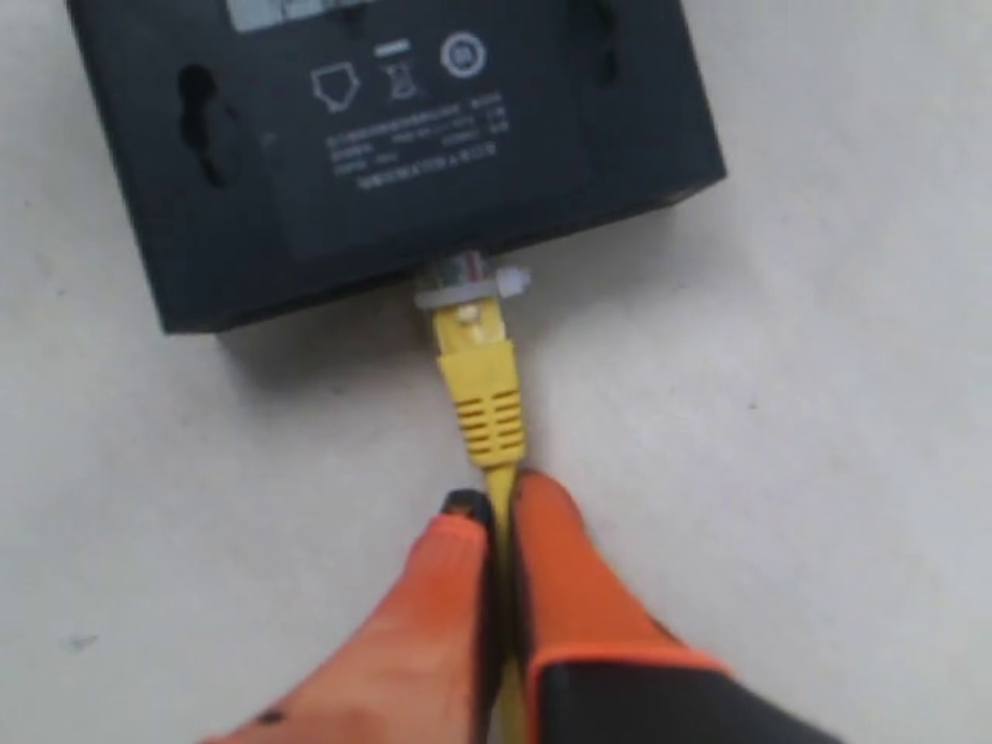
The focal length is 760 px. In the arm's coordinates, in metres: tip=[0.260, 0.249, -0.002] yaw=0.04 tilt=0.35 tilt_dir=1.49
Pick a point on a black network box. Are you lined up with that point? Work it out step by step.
Black network box: pixel (312, 148)
Going straight down, the gripper lands at: (500, 542)
Offset right in the picture ≈ -0.028 m
Offset up in the picture ≈ 0.059 m
Picture right, in the arm's axes = (cos(yaw), sin(yaw)) = (cos(0.04), sin(0.04)) = (0.999, 0.040)
Picture up, in the arm's axes = (-sin(yaw), cos(yaw)) = (-0.040, 0.999)
Move = offset right * picture right + offset up * picture up = -0.028 * (0.999, 0.040) + 0.059 * (-0.040, 0.999) = (-0.030, 0.058) m
New position = tip + move = (0.260, 0.249) + (-0.030, 0.058) = (0.230, 0.307) m
Distance to move = sqrt((-0.030)^2 + 0.058^2) = 0.065 m
Lined up (within 0.02 m)? 0.065 >= 0.02, so no
